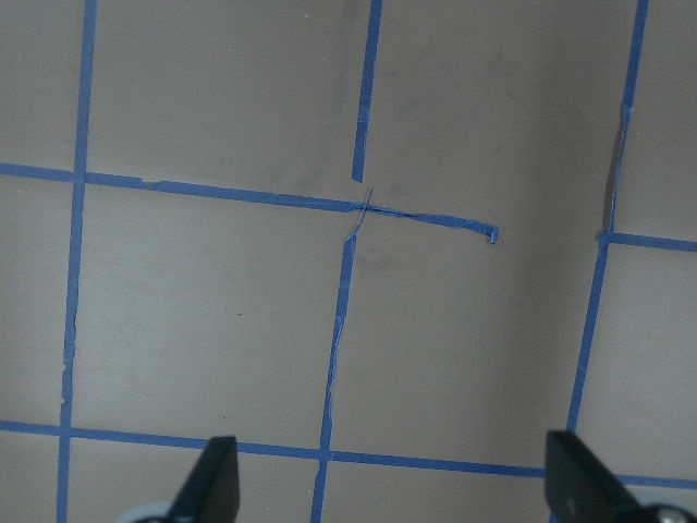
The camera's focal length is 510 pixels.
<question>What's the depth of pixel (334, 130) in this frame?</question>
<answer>It's roughly 44.6 cm from the lens.</answer>
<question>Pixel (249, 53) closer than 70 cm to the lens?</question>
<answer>yes</answer>
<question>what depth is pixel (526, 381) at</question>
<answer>Around 48.2 cm.</answer>
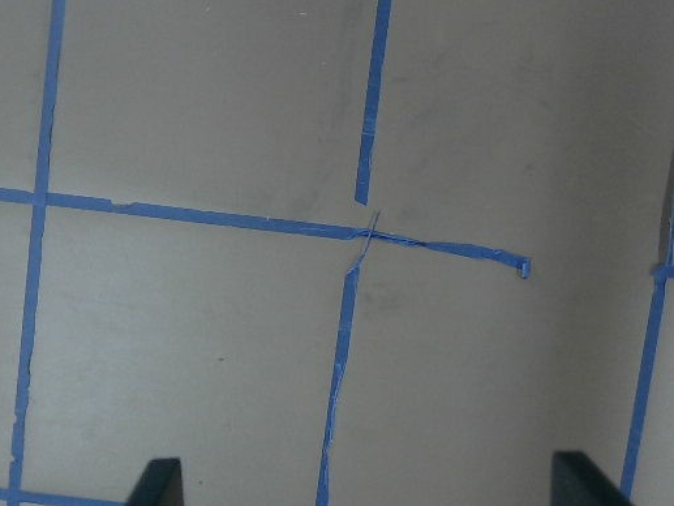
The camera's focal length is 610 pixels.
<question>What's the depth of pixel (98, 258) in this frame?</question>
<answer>It's roughly 45.6 cm from the lens.</answer>
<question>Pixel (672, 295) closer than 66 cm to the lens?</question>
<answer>yes</answer>
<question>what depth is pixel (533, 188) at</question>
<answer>Around 46.2 cm.</answer>
